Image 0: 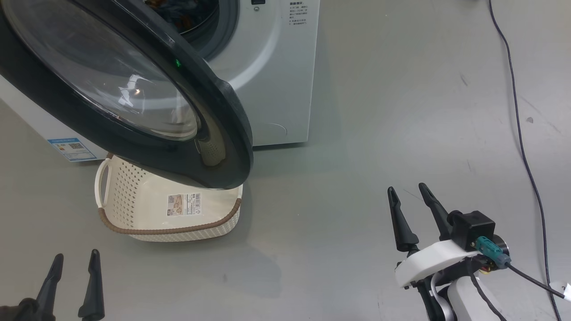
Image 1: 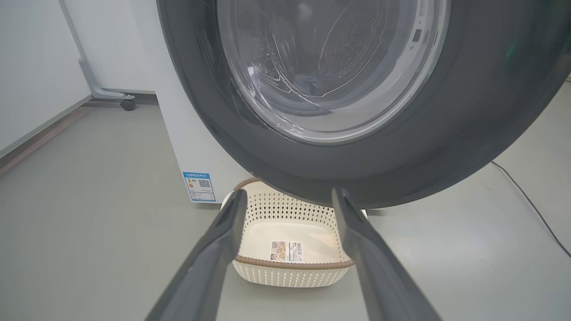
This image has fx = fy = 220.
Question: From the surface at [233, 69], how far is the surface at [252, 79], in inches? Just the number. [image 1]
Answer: 1.4

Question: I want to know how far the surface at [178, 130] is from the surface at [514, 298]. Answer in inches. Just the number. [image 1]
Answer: 33.7

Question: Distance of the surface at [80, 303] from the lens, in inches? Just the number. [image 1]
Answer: 16.3

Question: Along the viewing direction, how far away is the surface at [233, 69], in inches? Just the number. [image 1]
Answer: 15.1

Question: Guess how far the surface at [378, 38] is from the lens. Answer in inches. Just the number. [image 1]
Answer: 14.1

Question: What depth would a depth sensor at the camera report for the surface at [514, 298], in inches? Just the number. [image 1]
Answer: 18.7

